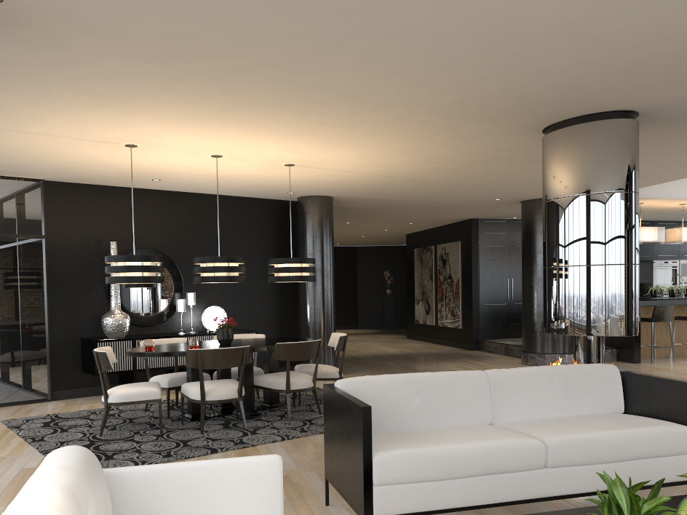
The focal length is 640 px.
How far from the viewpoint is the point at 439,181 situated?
28.5ft

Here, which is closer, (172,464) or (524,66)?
(172,464)

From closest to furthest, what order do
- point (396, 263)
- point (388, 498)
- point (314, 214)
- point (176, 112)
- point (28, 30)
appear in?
point (388, 498) < point (28, 30) < point (176, 112) < point (314, 214) < point (396, 263)

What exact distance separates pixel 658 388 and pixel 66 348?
22.4ft

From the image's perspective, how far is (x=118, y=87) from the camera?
4522 millimetres

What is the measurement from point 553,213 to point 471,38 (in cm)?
238

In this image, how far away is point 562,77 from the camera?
4.50 meters

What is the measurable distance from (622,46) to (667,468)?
8.12ft

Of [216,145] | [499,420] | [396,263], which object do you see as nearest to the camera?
[499,420]

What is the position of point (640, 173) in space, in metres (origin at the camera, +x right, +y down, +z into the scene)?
(3.81, -1.07, 8.37)

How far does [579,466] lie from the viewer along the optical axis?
340 cm

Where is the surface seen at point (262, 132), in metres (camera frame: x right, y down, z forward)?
(-0.73, -1.11, 5.86)

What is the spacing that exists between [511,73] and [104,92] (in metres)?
2.81

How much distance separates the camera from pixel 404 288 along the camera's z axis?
21145mm

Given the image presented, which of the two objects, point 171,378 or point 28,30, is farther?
point 171,378

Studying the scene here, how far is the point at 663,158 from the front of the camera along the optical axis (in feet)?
24.4

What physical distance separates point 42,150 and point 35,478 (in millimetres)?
5485

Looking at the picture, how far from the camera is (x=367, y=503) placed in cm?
307

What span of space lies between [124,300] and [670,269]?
39.3 ft

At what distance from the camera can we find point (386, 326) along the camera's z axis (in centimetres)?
2083

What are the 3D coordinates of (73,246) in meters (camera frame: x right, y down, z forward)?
(-3.41, -0.13, 8.16)

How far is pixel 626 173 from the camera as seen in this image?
5.33m

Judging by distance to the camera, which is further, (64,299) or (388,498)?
(64,299)
